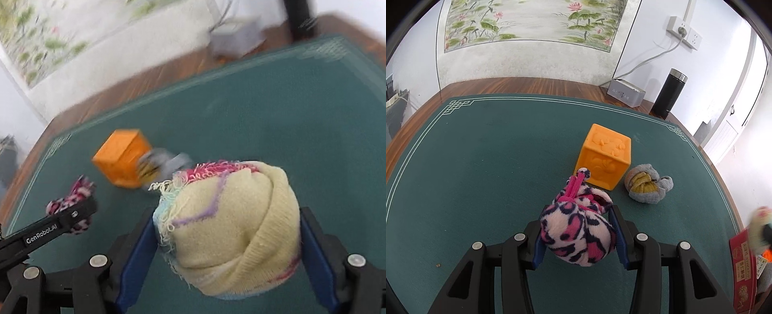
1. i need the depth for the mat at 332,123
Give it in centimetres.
25 centimetres
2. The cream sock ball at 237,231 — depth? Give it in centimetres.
10 centimetres
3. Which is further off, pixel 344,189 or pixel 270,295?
pixel 344,189
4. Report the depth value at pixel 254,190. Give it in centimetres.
10 centimetres
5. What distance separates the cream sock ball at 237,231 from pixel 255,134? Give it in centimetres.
22 centimetres
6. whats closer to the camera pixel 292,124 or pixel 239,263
pixel 239,263
